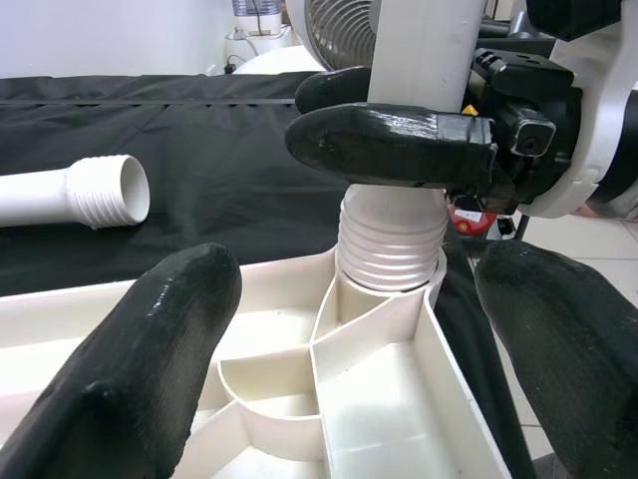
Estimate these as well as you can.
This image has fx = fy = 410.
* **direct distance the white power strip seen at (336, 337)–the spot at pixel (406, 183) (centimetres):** not visible
* **camera range to the spot at pixel (384, 174) (centimetres):** 13.7
* **pixel of the ribbed collar:** (390, 245)
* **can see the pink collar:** NO
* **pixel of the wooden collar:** not in frame
* **foreground pick, the spot at pixel (398, 383) vs the spot at pixel (597, 403):** spot at pixel (597, 403)
